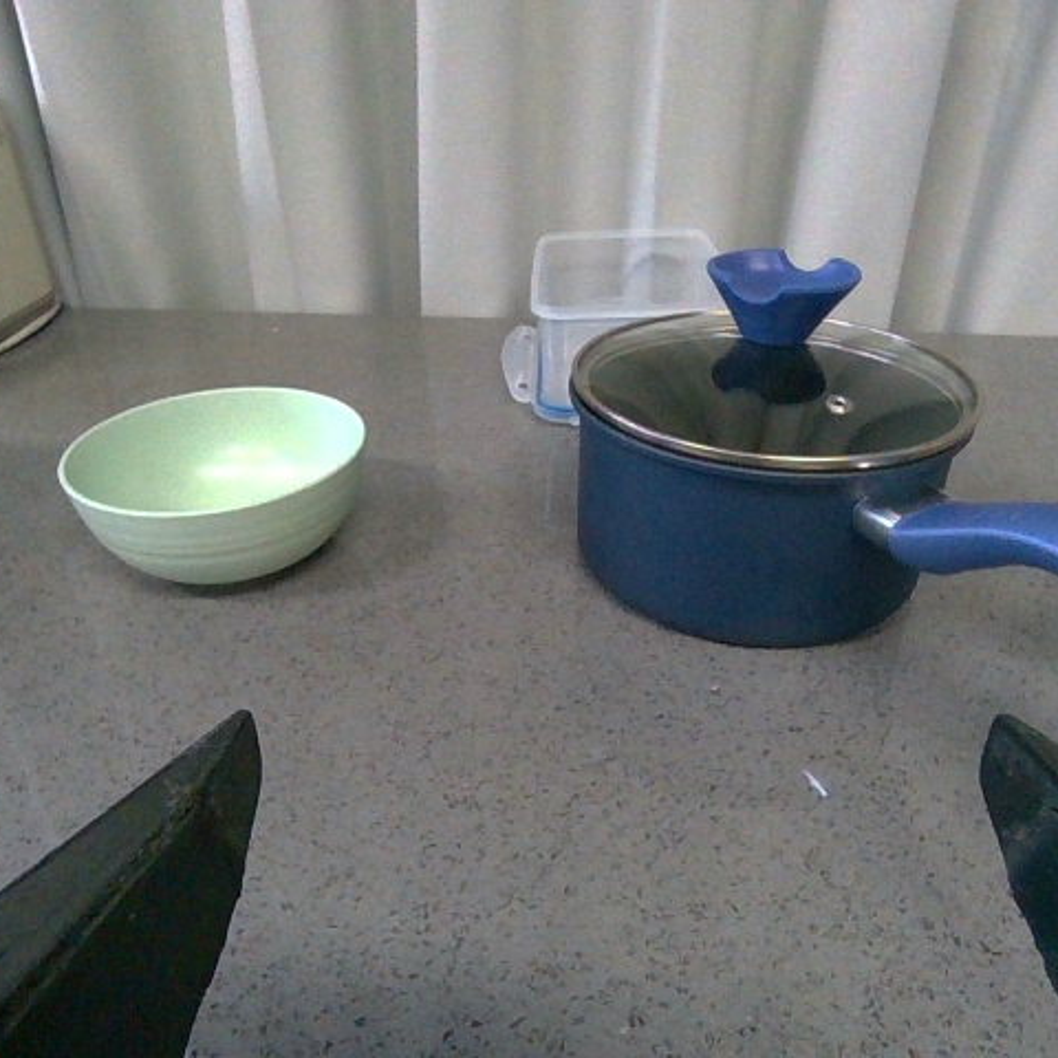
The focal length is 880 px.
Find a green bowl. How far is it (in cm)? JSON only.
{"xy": [214, 486], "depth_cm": 46.0}
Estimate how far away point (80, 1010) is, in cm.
6.7
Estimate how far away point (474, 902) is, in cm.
25.9
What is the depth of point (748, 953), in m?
0.245
